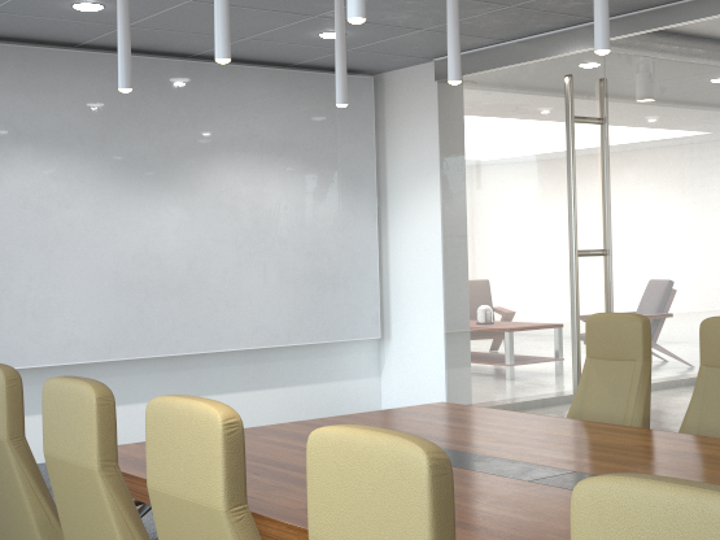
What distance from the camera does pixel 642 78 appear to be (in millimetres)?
8372

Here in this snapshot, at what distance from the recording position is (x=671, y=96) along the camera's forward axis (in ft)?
26.8

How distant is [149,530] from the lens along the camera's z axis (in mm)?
7649

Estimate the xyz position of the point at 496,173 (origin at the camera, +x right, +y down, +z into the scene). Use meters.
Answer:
(1.15, -0.82, 9.69)

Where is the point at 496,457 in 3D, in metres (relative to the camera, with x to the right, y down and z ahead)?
(0.58, 0.79, 4.87)

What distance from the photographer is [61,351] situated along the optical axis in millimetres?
9085

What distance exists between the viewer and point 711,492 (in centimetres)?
170

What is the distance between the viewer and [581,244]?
29.3 ft

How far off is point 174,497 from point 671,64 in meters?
6.12

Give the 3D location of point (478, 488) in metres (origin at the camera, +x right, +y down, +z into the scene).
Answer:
(0.44, 0.81, 4.24)

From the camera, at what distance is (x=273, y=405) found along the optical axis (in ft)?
34.3

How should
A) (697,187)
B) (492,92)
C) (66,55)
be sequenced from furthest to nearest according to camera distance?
1. (492,92)
2. (66,55)
3. (697,187)

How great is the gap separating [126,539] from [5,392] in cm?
92

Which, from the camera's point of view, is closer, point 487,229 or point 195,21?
point 195,21

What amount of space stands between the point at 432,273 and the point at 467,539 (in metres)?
7.02

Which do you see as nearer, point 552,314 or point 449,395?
point 552,314

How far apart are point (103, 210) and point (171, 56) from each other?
153cm

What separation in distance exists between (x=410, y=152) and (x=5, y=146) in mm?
3651

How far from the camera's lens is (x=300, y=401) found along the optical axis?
10.6 metres

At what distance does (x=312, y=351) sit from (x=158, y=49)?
3057mm

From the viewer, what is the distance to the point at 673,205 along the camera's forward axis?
818 centimetres

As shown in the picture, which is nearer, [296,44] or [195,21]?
[195,21]

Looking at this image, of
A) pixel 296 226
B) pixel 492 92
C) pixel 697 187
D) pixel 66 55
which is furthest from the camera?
pixel 296 226
